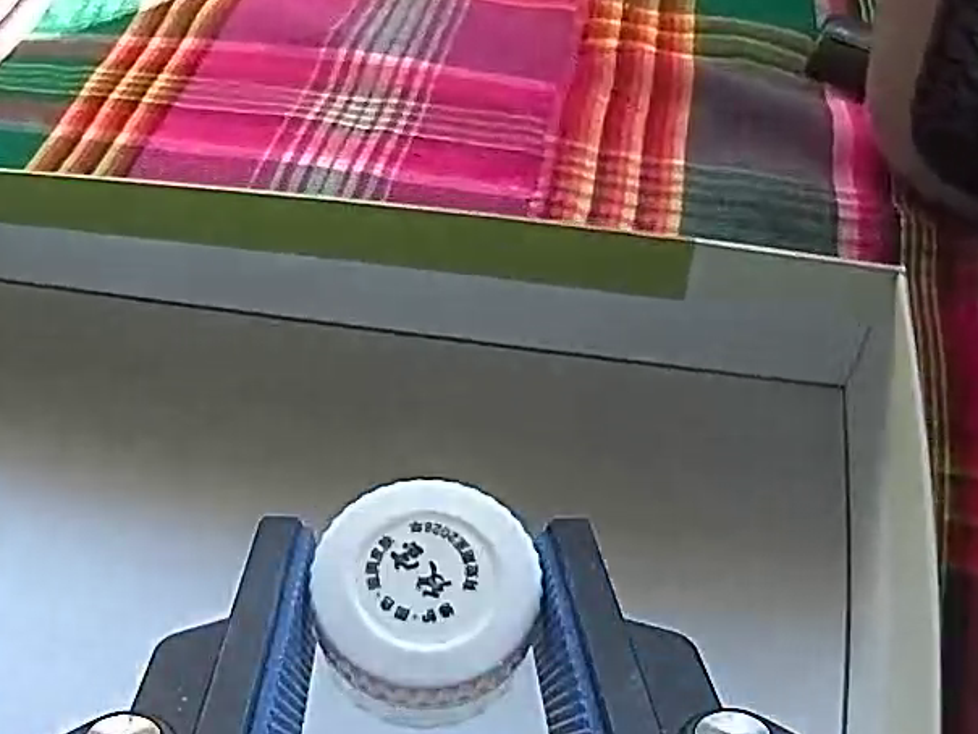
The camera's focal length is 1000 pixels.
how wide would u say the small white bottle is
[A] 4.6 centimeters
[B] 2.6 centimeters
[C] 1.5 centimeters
B
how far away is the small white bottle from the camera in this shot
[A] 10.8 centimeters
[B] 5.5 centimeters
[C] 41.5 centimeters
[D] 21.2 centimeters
A
